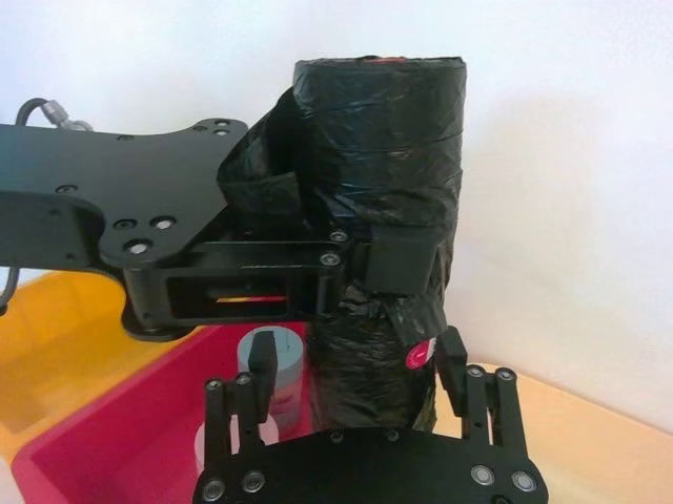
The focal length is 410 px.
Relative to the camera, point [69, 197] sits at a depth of one hundred fifteen millimetres.
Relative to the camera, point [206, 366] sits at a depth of three hundred forty-four millimetres.
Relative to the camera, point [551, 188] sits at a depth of two hundred sixty-two millimetres.
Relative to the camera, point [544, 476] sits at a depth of three hundred eighteen millimetres.
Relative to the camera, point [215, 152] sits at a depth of one hundred forty-four millimetres.
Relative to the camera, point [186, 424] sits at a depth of three hundred thirty-two millimetres.
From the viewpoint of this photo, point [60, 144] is one hundred forty millimetres away.
